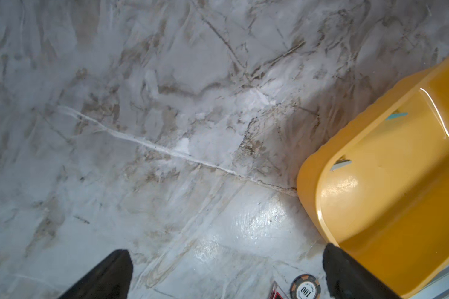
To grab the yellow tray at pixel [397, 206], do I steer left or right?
right

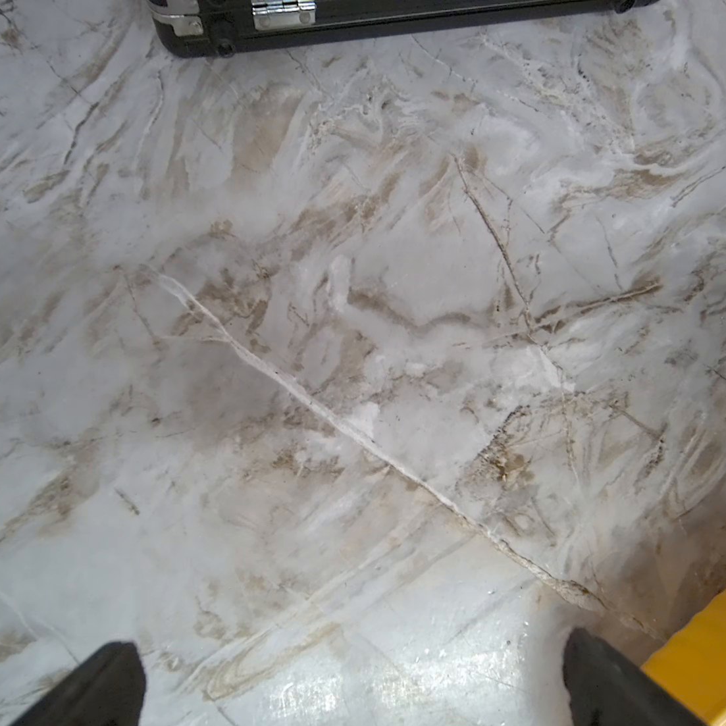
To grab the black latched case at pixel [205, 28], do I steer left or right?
left

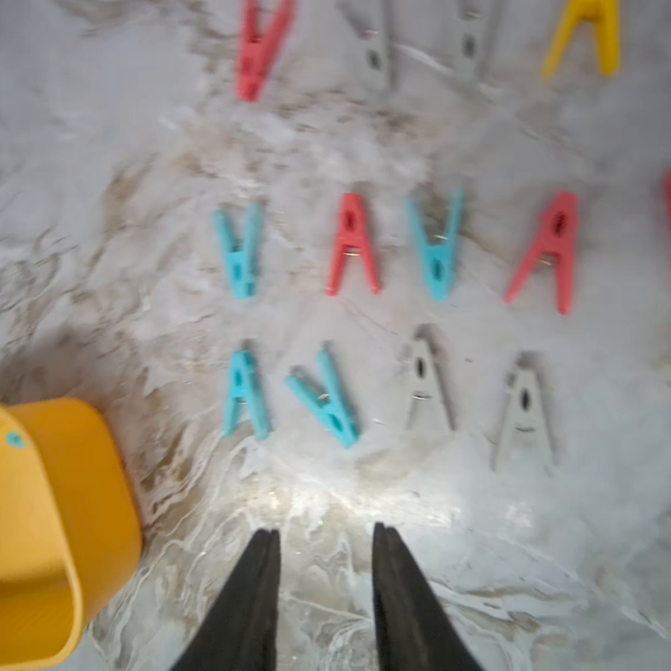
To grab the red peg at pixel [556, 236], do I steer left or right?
right

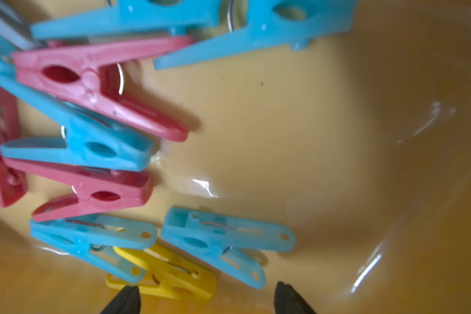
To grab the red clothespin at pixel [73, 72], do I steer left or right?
left

